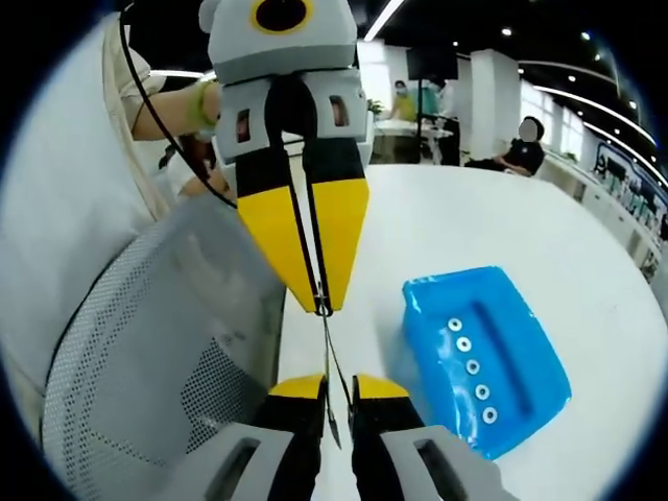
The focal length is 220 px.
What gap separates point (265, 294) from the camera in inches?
10.23

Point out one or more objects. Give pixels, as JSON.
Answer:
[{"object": "tweezers", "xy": [327, 344]}]

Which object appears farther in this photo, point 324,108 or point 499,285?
point 499,285

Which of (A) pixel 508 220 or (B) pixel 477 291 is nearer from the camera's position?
(B) pixel 477 291

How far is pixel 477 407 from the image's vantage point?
5.32 inches

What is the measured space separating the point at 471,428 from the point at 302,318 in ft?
0.675

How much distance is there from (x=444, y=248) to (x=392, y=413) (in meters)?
0.293

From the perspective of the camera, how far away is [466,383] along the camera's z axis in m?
0.155

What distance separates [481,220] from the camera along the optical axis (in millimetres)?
366

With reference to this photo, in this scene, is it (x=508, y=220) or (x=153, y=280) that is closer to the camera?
(x=153, y=280)

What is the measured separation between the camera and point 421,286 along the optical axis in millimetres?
193

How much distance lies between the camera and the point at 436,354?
0.452 ft

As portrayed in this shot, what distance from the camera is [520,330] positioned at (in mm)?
153

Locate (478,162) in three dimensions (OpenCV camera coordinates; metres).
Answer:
(1.321, -0.981, 1.568)

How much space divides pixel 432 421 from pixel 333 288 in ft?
0.519

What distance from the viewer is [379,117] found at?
245.0 cm

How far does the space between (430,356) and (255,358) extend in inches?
6.81

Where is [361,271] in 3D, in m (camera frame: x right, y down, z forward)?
(0.033, 0.006, 0.286)
